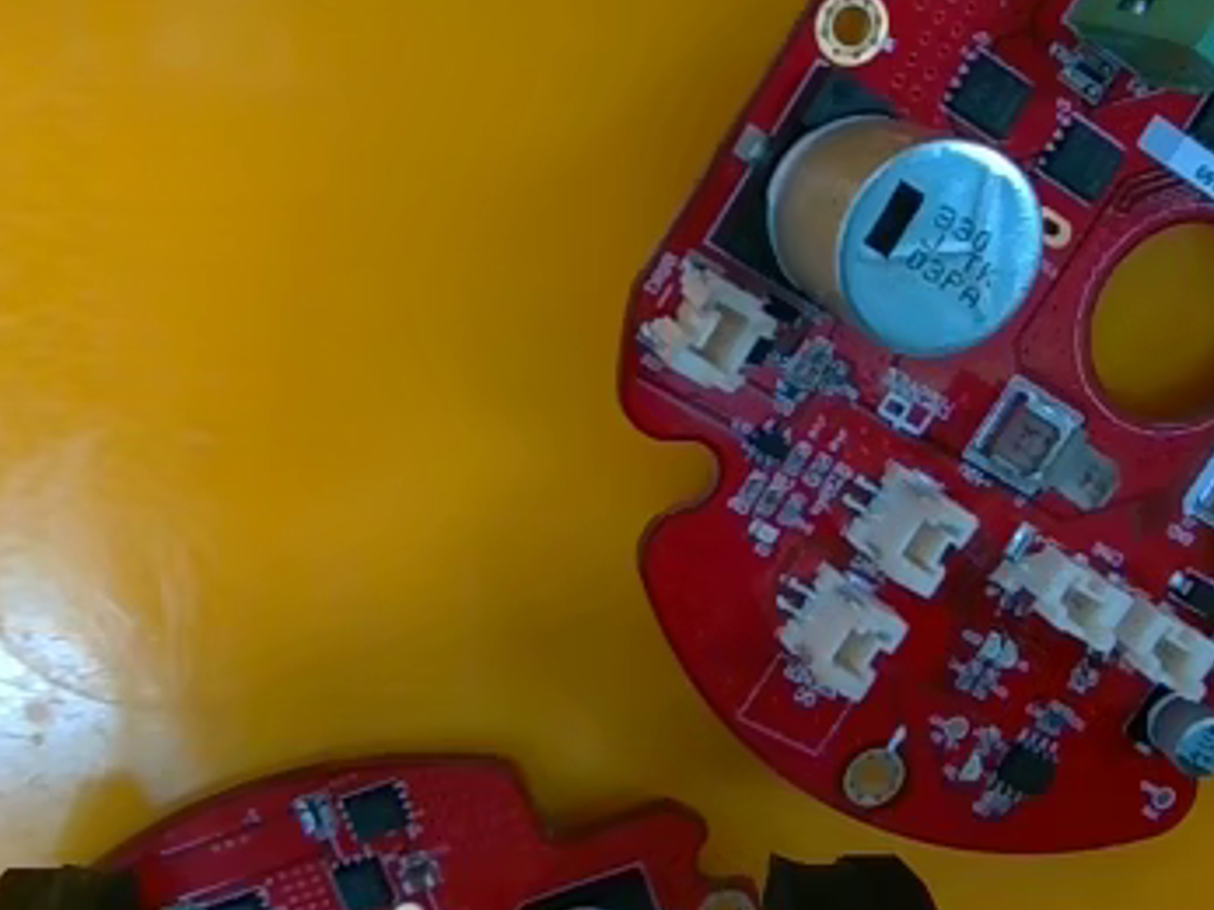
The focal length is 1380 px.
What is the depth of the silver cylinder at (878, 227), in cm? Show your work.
True size ~ 2.0 cm
Endpoints: (772, 192), (1034, 279)
Size in pixels = sqrt((1034 - 772)**2 + (279 - 192)**2) = 276 px
Distance = focal length * true size / size in pixels = 1380 * 2.0 / 276 = 10.0 cm
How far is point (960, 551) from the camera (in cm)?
12.0
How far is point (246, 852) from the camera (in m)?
0.141
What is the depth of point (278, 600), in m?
0.133
